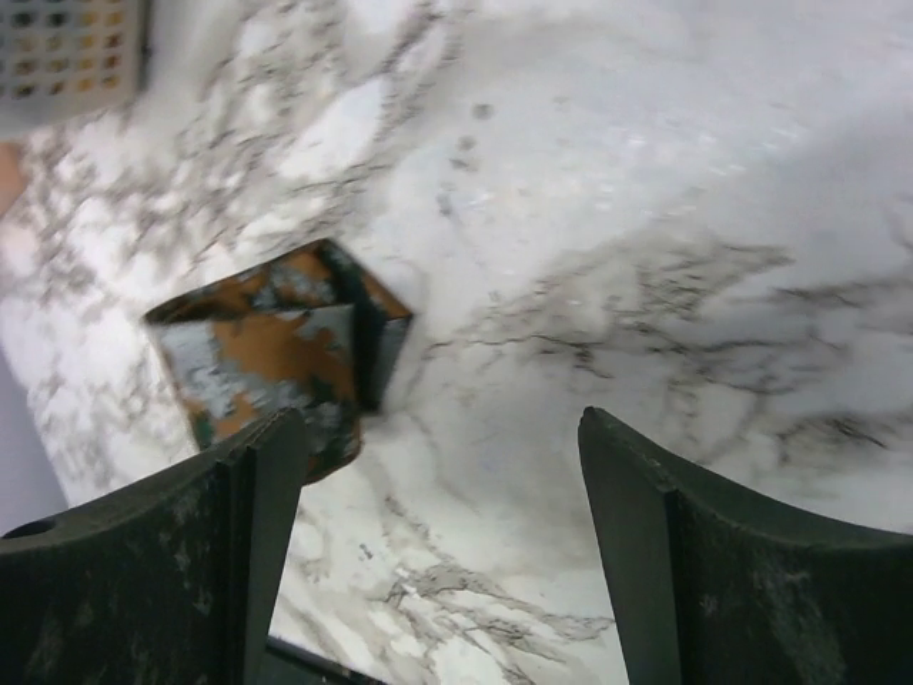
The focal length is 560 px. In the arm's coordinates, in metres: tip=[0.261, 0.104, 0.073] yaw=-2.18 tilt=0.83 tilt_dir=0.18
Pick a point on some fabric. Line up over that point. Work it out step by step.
Fabric: at (303, 331)
Where the gripper would land: (552, 357)
Error right in the picture: about -0.078 m
Error up in the picture: about 0.007 m
Picture right, in the arm's axes = (cos(yaw), sin(yaw)) = (cos(-2.18), sin(-2.18)) = (-0.572, -0.820)
Picture up, in the arm's axes = (-sin(yaw), cos(yaw)) = (0.820, -0.572)
Move = error right * picture right + error up * picture up = -0.078 * (-0.572, -0.820) + 0.007 * (0.820, -0.572) = (0.050, 0.060) m
Target = tip + move = (0.261, 0.104) + (0.050, 0.060) = (0.311, 0.164) m
Distance to move = sqrt(0.050^2 + 0.060^2) = 0.078 m
Already lined up (within 0.02 m)? 0.078 >= 0.02, so no
